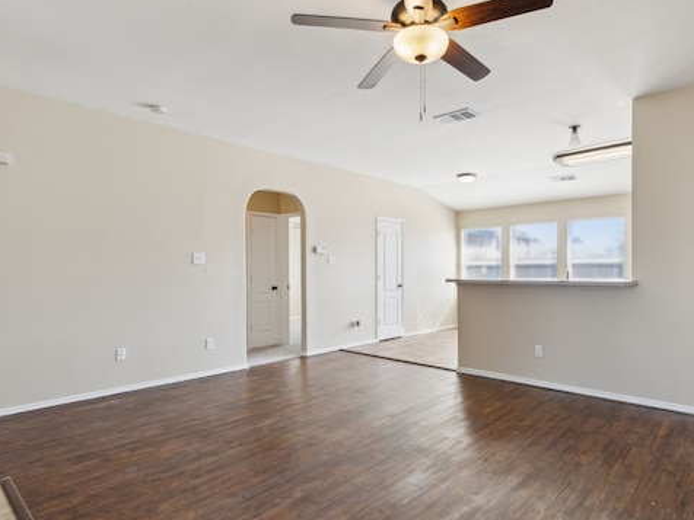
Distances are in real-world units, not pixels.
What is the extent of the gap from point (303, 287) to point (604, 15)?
4.68m

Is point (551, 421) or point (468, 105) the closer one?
point (551, 421)

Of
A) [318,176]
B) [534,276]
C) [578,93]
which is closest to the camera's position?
[578,93]

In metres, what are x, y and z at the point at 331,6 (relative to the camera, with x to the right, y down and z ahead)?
(-0.08, -1.51, 2.57)

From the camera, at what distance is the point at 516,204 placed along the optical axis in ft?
27.4

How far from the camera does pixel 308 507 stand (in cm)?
220

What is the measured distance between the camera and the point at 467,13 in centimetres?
207

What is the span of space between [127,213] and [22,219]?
83 cm

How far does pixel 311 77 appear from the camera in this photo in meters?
3.51

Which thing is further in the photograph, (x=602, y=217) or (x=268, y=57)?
(x=602, y=217)

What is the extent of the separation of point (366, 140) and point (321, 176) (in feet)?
4.47

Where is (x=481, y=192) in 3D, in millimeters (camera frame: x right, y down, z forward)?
(2642, -1300, 7913)

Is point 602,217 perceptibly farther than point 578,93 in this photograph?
Yes

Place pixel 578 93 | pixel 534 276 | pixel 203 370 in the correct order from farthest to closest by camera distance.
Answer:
pixel 534 276 → pixel 203 370 → pixel 578 93

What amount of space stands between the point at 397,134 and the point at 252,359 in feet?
11.9

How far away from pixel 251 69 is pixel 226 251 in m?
2.45

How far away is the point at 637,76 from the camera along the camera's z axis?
320 cm

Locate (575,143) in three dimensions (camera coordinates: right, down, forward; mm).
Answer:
(2730, -1391, 4750)

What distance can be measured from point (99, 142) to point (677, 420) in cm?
581

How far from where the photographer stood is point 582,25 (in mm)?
2599

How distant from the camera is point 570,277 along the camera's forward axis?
24.9 feet

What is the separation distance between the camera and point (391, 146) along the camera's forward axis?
17.6 feet

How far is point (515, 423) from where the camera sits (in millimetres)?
3184
